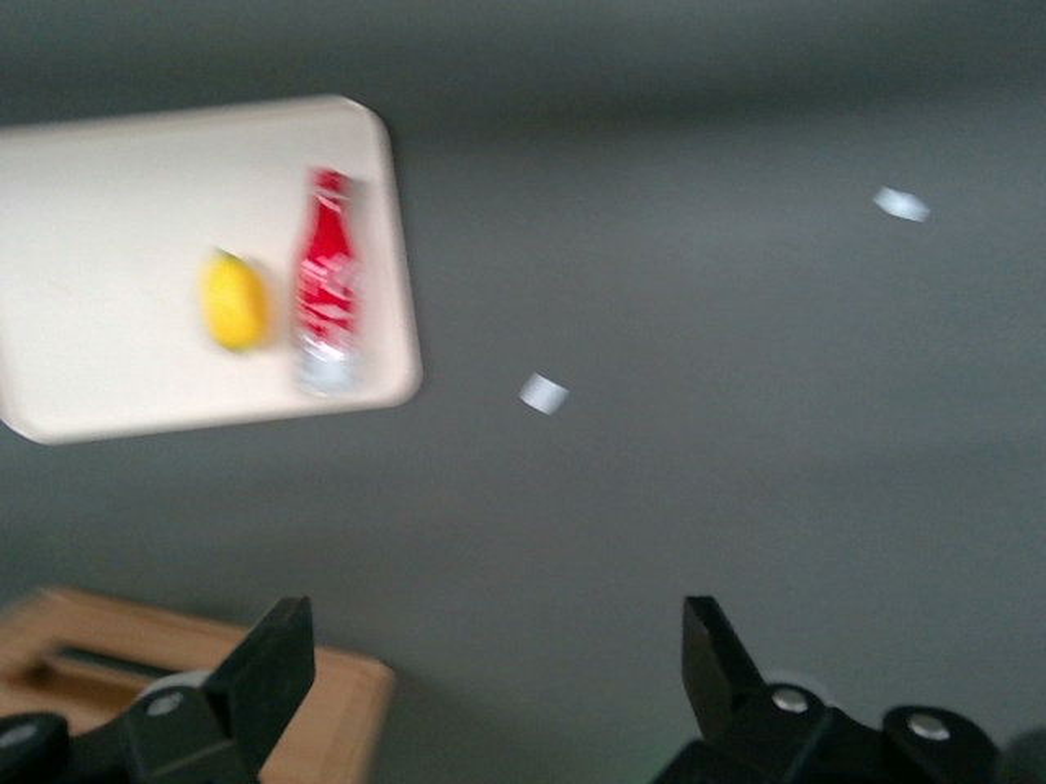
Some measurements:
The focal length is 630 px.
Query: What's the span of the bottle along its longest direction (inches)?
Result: 7.8in
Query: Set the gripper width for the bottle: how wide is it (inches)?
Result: 2.0in
